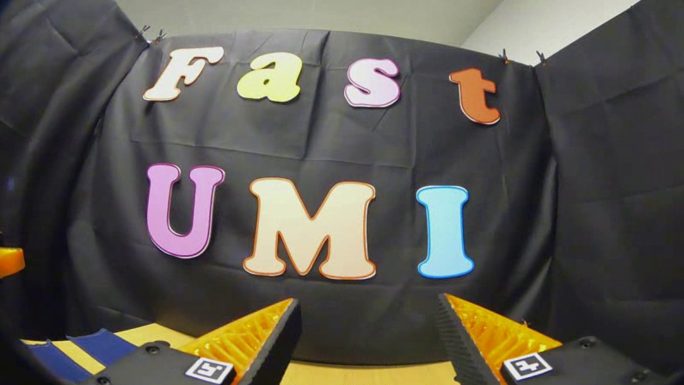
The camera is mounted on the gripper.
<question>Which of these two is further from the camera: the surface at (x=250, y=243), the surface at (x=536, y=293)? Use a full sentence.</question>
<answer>Of the surface at (x=250, y=243) and the surface at (x=536, y=293), the more remote from the camera is the surface at (x=536, y=293).</answer>
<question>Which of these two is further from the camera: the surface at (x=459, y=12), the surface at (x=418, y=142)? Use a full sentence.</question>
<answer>Of the surface at (x=459, y=12) and the surface at (x=418, y=142), the more remote from the camera is the surface at (x=459, y=12).</answer>
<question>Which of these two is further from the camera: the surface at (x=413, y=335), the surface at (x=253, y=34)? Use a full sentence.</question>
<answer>Of the surface at (x=413, y=335) and the surface at (x=253, y=34), the more remote from the camera is the surface at (x=253, y=34).</answer>
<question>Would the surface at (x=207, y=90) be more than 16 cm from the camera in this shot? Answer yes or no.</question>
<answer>Yes</answer>
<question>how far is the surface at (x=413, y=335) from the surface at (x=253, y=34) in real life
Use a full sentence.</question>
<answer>The surface at (x=253, y=34) and the surface at (x=413, y=335) sit about 59.4 cm from each other.</answer>
